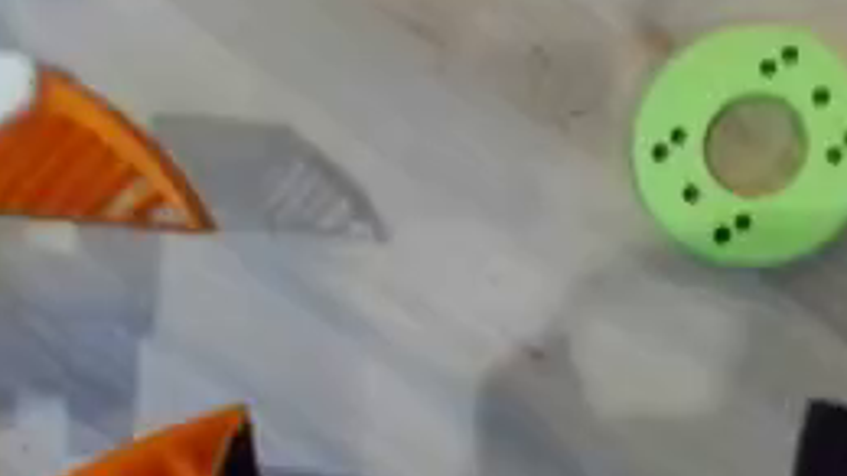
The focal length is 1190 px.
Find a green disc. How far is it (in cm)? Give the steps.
Position in the image: (770, 63)
Endpoints: (755, 27), (755, 265)
Size in pixels = 265 - 27 = 238 px
Actual size ≈ 8.5 cm
Distance from the camera = focal length · actual size / size in pixels = 1190 · 8.5 / 238 = 42.5 cm
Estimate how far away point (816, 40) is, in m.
0.441
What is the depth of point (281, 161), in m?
0.474
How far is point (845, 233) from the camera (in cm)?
45.2
